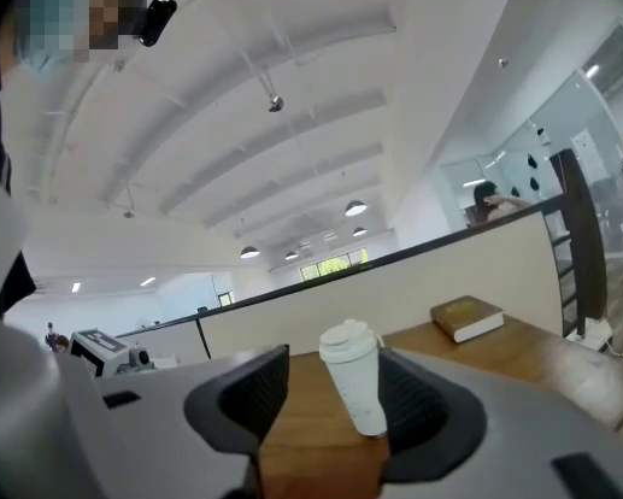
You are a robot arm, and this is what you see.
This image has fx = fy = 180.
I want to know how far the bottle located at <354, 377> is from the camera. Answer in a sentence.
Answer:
The depth is 21 cm.
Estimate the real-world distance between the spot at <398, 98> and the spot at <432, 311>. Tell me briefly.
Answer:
roughly 329 cm
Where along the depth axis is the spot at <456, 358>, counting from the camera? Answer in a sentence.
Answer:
That's 31 cm.
